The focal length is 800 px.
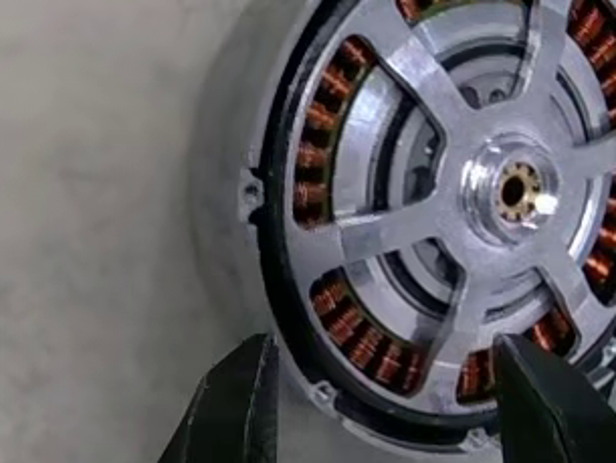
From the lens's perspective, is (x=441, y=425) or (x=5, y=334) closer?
(x=5, y=334)

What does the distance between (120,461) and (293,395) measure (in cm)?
3.1

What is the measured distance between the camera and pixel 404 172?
5.03 inches

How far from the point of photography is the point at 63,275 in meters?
0.12

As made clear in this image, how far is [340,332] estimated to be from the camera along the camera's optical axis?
0.424ft

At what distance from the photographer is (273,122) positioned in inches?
4.67

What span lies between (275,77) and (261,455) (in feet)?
0.18

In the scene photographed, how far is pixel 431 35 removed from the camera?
0.405 feet

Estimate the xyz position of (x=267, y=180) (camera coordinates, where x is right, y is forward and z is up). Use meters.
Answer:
(-0.006, 0.119, 0.007)

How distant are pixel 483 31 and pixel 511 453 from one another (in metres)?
0.07

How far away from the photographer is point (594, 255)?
152mm

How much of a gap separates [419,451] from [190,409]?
66mm

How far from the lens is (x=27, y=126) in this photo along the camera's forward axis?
109 mm

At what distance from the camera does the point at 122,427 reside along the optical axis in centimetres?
12.3

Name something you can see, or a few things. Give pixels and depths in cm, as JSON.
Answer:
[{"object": "spoked rotor", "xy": [511, 193], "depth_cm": 13.5}]

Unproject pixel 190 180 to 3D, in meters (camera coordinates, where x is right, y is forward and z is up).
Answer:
(-0.018, 0.121, 0.008)
